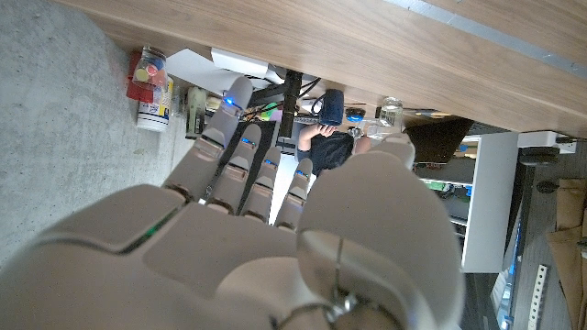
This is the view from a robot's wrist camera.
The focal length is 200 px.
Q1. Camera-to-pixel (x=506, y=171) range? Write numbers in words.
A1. One hundred sixty-one centimetres.

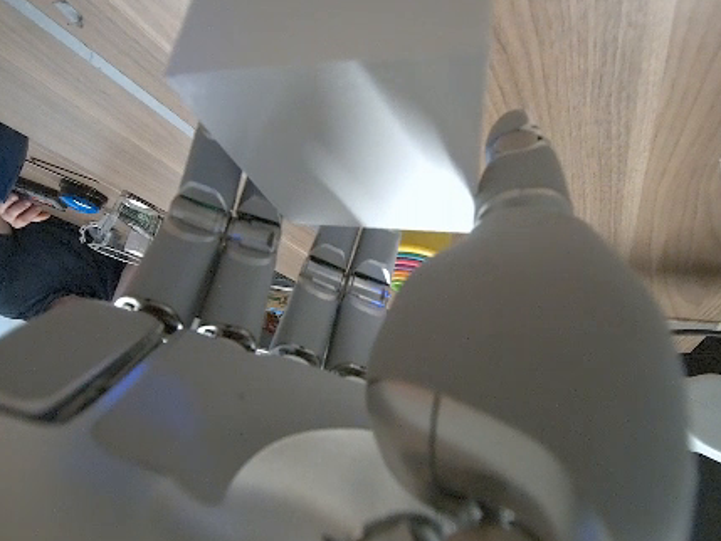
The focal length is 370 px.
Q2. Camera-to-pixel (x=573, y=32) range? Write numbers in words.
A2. Eighteen centimetres.

